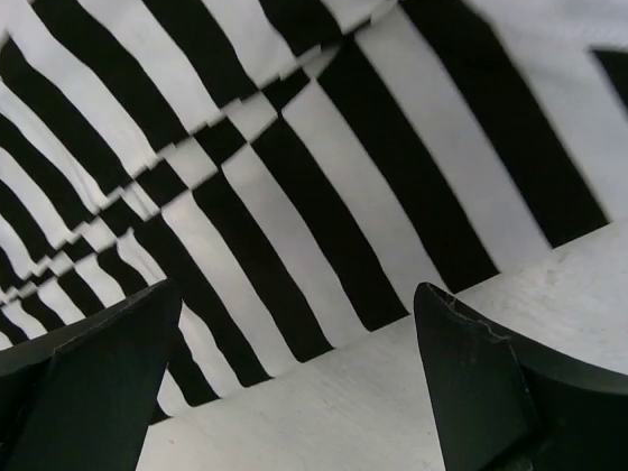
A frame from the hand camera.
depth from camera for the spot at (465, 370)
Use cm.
I'd say 10.0 cm.
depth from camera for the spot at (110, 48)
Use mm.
It's about 191 mm away.
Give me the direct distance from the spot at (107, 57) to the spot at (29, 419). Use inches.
Around 6.6 in, point to point.
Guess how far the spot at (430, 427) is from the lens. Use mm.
Roughly 203 mm from the viewpoint.
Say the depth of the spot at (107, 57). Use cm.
Roughly 19.3 cm.
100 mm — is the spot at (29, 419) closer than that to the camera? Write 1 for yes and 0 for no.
1
